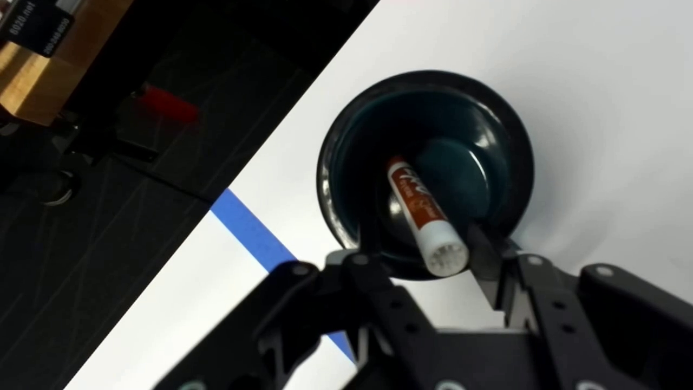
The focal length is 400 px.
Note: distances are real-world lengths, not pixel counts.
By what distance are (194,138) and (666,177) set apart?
1.31m

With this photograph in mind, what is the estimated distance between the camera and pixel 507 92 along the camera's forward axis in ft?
0.90

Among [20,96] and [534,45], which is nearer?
[534,45]

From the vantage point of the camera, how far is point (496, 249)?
13.7 centimetres

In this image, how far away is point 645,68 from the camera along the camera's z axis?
9.97 inches

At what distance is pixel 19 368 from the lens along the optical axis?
145.4cm

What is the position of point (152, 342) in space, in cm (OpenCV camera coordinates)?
(-16.0, 11.9, 32.5)

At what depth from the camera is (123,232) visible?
1.41 m

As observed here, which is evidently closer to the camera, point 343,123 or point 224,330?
point 224,330

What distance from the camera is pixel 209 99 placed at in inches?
52.40

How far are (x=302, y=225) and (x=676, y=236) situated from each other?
239 mm

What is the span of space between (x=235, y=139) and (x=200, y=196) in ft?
0.73

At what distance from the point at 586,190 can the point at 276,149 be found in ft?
0.72

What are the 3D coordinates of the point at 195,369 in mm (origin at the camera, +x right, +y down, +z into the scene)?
(-31, 36, 82)

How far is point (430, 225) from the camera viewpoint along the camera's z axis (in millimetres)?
172

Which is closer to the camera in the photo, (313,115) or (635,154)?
(635,154)

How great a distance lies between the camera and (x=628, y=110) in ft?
0.83

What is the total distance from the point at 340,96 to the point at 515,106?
0.13 meters

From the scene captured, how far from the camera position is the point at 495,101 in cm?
18.6

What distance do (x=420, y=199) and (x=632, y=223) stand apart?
14.8cm

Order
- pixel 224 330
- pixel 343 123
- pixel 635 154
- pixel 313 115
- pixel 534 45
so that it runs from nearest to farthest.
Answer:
pixel 224 330
pixel 343 123
pixel 635 154
pixel 534 45
pixel 313 115

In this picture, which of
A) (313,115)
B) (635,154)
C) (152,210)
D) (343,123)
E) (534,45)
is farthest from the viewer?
(152,210)

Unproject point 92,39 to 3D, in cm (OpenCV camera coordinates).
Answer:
(-21.0, -12.9, 32.6)
